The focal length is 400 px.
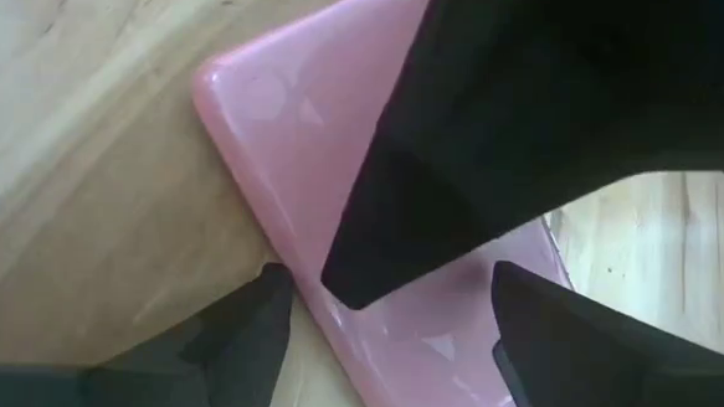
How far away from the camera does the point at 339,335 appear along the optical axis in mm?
110

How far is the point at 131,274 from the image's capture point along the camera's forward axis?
88mm

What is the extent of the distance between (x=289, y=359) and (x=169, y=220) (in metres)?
0.048

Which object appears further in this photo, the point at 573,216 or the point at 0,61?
the point at 573,216

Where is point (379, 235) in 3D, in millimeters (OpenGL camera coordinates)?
(4, -7, -84)

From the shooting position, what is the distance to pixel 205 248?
0.325ft

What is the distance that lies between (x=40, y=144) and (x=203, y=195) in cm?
3.5

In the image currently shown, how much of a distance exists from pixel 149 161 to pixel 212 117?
18 mm

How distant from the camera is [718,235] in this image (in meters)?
0.386

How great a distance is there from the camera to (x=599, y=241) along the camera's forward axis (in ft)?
0.761

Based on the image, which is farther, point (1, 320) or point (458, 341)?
point (458, 341)

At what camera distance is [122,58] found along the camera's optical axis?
95mm

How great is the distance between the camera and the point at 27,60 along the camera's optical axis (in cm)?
8.4

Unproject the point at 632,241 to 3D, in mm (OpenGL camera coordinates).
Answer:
(175, -25, -261)

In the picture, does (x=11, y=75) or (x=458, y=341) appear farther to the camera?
(x=458, y=341)

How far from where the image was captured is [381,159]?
0.078 metres

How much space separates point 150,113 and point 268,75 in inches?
1.19

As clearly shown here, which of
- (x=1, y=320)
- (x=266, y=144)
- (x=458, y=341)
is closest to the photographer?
(x=1, y=320)

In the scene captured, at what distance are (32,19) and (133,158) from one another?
0.035 m

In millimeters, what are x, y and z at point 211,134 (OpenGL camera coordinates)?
(-38, 17, -101)

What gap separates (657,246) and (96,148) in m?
0.335

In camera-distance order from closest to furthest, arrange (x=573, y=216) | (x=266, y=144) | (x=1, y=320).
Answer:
(x=1, y=320) → (x=266, y=144) → (x=573, y=216)

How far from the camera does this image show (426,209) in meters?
0.077
